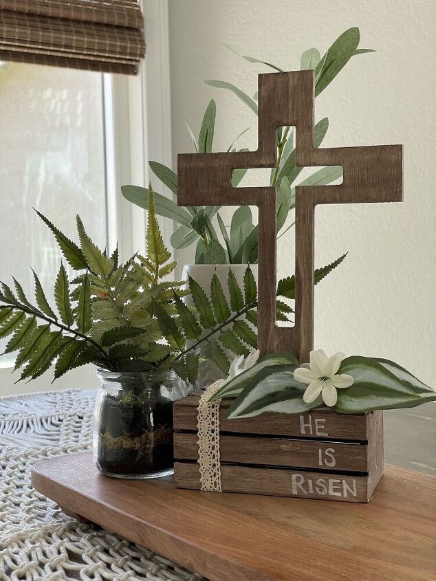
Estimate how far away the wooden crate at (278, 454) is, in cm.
66.2
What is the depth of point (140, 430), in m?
0.714
